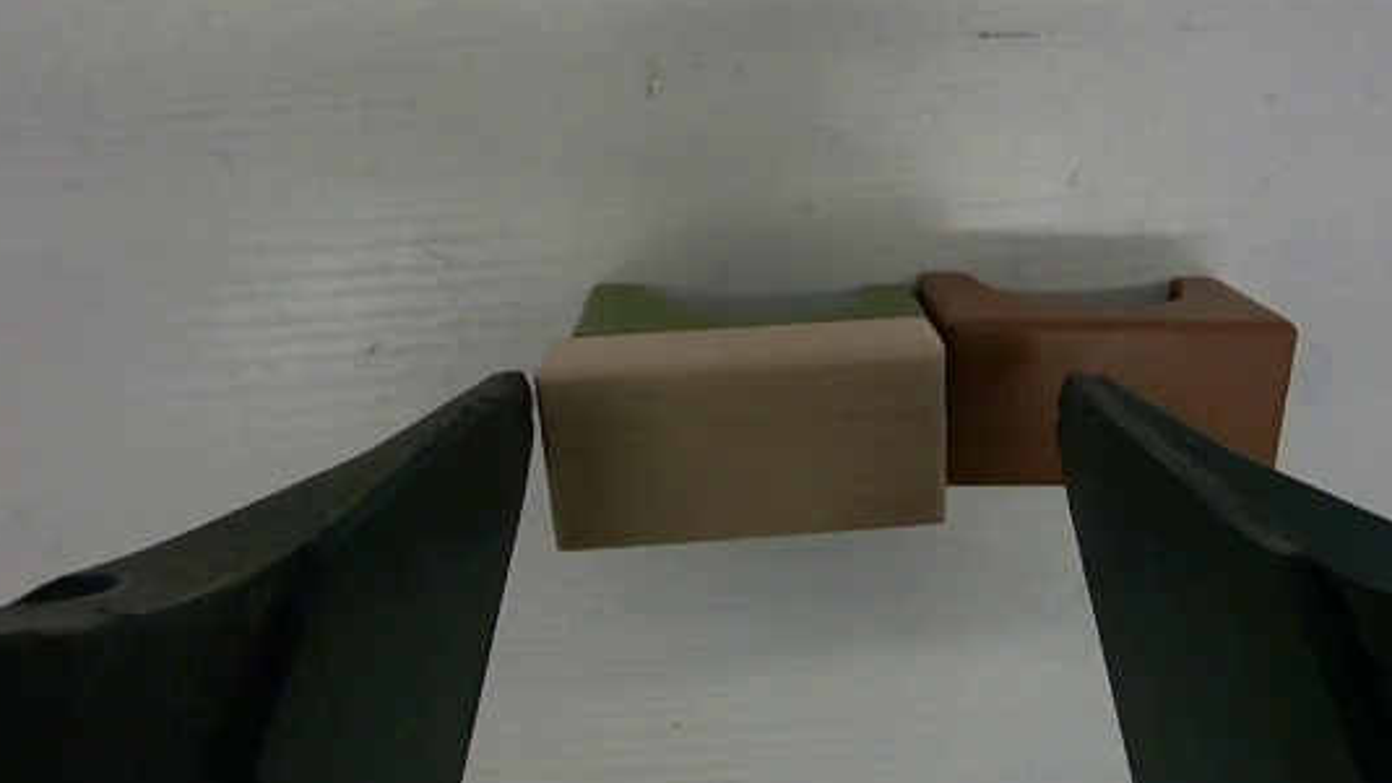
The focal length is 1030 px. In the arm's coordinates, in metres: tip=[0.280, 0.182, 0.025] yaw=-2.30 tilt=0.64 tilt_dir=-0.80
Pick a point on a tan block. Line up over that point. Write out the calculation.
Tan block: pixel (742, 443)
Going straight down, the gripper lands at: (802, 378)
Offset right in the image: about -0.009 m
Offset up in the image: about -0.008 m
Image right, in the arm's axes = (cos(yaw), sin(yaw)) = (cos(-2.30), sin(-2.30)) = (-0.666, -0.746)
Image up, in the arm's axes = (-sin(yaw), cos(yaw)) = (0.746, -0.666)
Move = offset right * image right + offset up * image up = -0.009 * (-0.666, -0.746) + (-0.008) * (0.746, -0.666) = (0.000, 0.012) m
Target = tip + move = (0.280, 0.182) + (0.000, 0.012) = (0.280, 0.194) m
Length of the move = sqrt(0.000^2 + 0.012^2) = 0.012 m
Lined up before moving (within 0.02 m)? 0.012 < 0.02, so yes
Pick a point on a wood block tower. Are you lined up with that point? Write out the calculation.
Wood block tower: pixel (909, 381)
Going straight down, the gripper lands at: (802, 378)
Offset right in the image: about 0.015 m
Offset up in the image: about 0.000 m
Image right, in the arm's axes = (cos(yaw), sin(yaw)) = (cos(-2.30), sin(-2.30)) = (-0.666, -0.746)
Image up, in the arm's axes = (-sin(yaw), cos(yaw)) = (0.746, -0.666)
Move = offset right * image right + offset up * image up = 0.015 * (-0.666, -0.746) + 0.000 * (0.746, -0.666) = (-0.010, -0.011) m
Target = tip + move = (0.280, 0.182) + (-0.010, -0.011) = (0.270, 0.171) m
Length of the move = sqrt((-0.010)^2 + (-0.011)^2) = 0.015 m
Lined up (within 0.02 m)? 0.015 < 0.02, so yes
